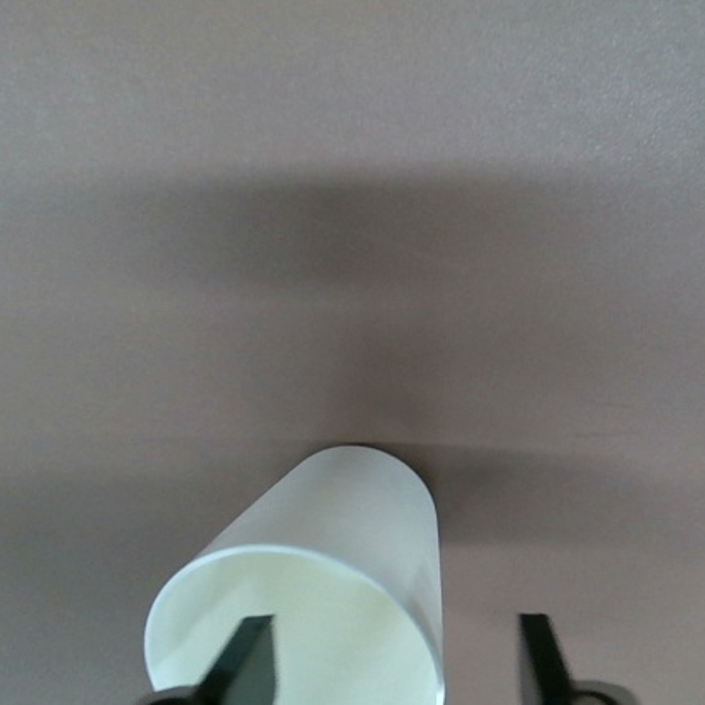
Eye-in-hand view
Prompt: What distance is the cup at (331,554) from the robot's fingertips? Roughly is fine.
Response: 3cm.

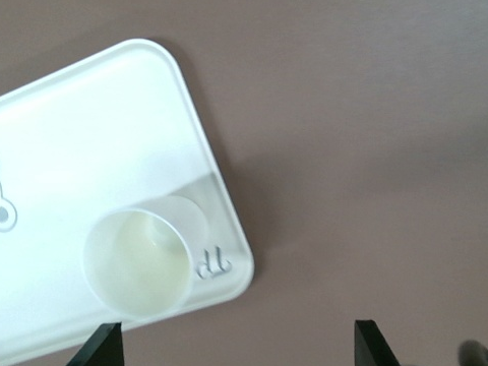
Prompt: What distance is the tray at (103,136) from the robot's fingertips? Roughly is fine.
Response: 22cm.

